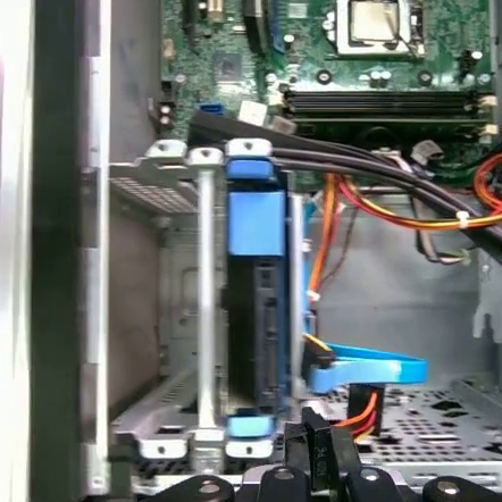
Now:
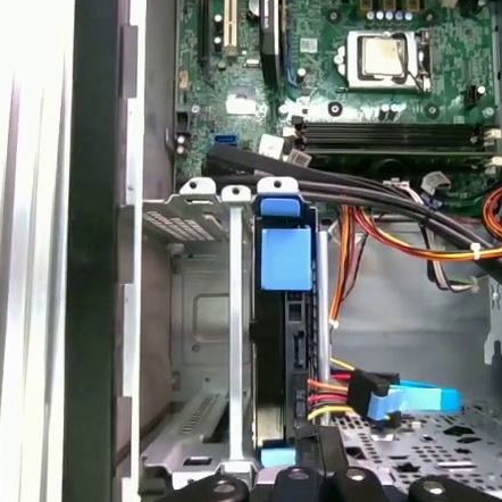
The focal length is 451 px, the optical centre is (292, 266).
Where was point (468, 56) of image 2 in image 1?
[464, 20]
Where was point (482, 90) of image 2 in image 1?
[477, 55]
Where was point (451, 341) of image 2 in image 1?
[443, 316]
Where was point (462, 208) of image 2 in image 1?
[456, 179]
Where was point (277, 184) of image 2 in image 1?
[248, 146]
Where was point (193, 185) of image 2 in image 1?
[161, 148]
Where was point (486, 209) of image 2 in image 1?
[479, 179]
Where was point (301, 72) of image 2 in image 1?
[289, 38]
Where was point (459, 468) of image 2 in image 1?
[441, 440]
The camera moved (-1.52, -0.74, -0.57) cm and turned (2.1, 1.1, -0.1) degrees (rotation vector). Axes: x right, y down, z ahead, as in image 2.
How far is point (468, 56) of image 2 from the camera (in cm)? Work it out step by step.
Same point in image 1: (464, 20)
Lens distortion: small
Without the rotation = (464, 20) rotated by (-2.1, -1.1, 0.1) degrees = (451, 43)
Shift in x = 451 − 468 = -17 px
Pixels from centre = 451 − 292 = 159 px
Depth = (focal length × move right − pixels from centre × move ahead) / shift = (451 × (-1.52) − 159 × (-0.57)) / (-17) = (-685.52 − (-90.63)) / (-17) = -594.89 / (-17) = 35.0 cm
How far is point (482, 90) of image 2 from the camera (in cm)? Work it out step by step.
Same point in image 1: (477, 55)
Lens distortion: small
Without the rotation = (477, 55) rotated by (-2.1, -1.1, 0.1) degrees = (464, 77)
Shift in x = 464 − 482 = -18 px
Pixels from centre = 464 − 292 = 172 px
Depth = (focal length × move right − pixels from centre × move ahead) / shift = (451 × (-1.52) − 172 × (-0.57)) / (-18) = (-685.52 − (-98.04)) / (-18) = -587.48 / (-18) = 32.6 cm
